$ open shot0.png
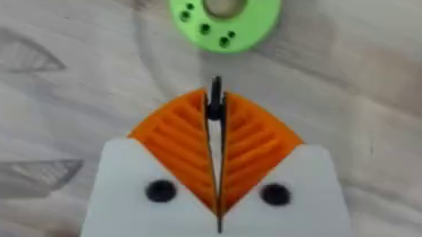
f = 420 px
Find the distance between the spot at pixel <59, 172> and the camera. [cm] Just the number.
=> 41.6
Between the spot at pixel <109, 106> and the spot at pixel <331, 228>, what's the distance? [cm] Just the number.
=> 28.9
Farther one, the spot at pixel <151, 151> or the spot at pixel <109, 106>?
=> spot at pixel <109, 106>
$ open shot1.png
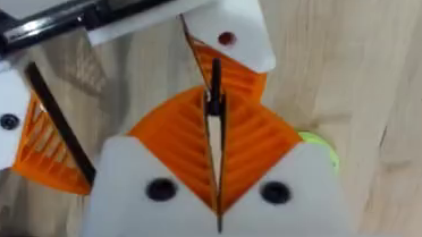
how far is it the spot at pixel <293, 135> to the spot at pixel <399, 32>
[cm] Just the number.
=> 31.1
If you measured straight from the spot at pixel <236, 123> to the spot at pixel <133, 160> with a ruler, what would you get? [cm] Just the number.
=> 4.7
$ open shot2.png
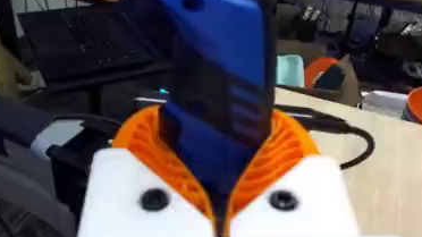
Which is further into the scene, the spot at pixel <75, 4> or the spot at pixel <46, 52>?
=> spot at pixel <75, 4>
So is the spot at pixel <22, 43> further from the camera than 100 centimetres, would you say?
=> yes
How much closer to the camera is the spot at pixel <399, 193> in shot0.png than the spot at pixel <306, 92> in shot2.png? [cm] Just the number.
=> 52.2
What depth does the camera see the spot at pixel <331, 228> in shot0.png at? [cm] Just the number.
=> 13.0
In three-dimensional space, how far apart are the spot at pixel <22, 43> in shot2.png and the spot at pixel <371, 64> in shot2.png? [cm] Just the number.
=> 219.8
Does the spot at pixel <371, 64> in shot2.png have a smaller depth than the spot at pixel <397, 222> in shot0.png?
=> no
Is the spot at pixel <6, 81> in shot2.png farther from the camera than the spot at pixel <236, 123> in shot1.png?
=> yes
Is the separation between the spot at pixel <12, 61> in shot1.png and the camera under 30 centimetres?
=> yes
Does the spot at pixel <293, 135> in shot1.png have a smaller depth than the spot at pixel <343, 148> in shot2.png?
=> yes
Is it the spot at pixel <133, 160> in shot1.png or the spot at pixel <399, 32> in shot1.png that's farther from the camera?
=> spot at pixel <399, 32> in shot1.png
